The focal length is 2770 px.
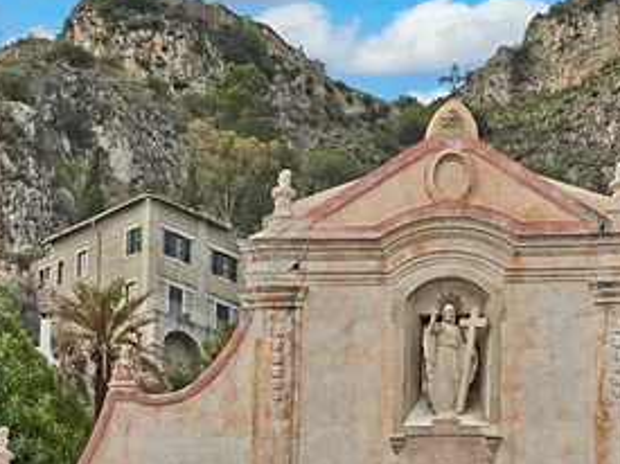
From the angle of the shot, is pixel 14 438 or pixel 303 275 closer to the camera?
pixel 303 275

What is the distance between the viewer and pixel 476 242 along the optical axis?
41942 mm

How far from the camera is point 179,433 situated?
42.5 meters

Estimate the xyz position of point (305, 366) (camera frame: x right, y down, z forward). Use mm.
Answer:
(-67, 2043, 42363)

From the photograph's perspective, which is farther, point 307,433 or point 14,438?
point 14,438

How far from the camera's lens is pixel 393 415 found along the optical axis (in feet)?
138

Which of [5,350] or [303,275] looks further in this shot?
[5,350]

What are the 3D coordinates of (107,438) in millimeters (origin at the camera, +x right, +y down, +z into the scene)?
(-3096, 3151, 42692)

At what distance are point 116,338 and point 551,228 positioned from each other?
129ft

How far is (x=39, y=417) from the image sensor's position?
5316 centimetres

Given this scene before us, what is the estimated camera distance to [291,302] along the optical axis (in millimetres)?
42538

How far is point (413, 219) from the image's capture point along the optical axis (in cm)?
4204

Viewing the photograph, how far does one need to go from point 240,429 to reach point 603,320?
5770 millimetres

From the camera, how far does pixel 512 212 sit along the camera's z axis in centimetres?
4209

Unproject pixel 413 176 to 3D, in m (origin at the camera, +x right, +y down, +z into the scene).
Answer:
(1.58, -0.84, 42.40)

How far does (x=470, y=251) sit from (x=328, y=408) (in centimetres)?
323

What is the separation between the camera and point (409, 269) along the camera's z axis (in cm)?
4219

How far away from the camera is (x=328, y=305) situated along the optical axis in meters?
42.5

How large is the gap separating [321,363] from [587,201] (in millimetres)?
4773

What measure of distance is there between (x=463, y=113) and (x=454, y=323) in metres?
3.23

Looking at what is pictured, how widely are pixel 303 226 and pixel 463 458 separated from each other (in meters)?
4.33
